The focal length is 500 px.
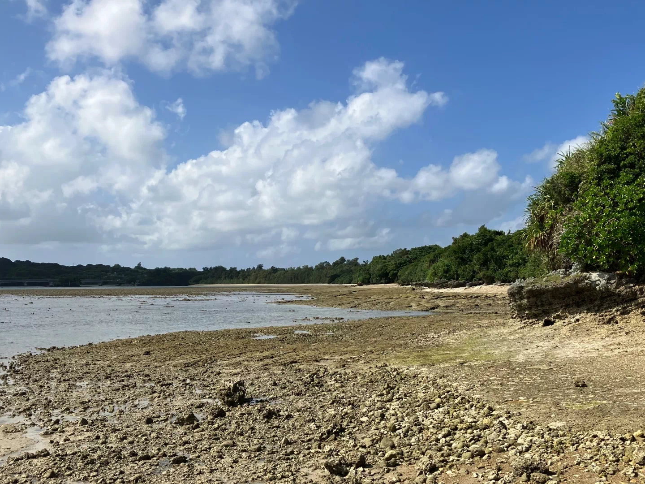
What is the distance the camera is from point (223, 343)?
2065 centimetres

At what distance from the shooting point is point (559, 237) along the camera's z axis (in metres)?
21.8

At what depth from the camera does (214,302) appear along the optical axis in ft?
218

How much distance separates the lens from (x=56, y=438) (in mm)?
8415

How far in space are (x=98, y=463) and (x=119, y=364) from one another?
9693 millimetres

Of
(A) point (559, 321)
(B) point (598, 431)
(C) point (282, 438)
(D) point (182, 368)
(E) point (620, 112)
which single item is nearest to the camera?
(B) point (598, 431)

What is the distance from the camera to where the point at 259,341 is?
68.5 feet

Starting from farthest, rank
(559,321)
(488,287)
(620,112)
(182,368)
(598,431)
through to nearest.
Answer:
(488,287) > (620,112) > (559,321) > (182,368) > (598,431)

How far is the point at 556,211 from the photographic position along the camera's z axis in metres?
21.7

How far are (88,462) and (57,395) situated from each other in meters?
5.38

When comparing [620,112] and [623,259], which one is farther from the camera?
[620,112]

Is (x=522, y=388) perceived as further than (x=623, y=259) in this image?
No

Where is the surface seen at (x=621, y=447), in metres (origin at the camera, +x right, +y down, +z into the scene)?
(3.53, 2.44, 5.96)

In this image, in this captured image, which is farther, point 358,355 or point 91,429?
point 358,355

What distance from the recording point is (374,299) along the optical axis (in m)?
52.9

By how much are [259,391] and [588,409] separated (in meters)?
6.60

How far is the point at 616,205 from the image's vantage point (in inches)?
673

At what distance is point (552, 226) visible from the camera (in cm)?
2360

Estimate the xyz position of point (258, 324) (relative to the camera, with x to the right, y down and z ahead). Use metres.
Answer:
(-4.01, 5.19, 31.28)

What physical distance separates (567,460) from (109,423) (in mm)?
7546

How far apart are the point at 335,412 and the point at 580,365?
585cm

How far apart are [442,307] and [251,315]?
15.4 metres

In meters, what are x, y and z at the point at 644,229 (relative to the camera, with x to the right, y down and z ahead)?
(10.11, -0.38, 15.81)
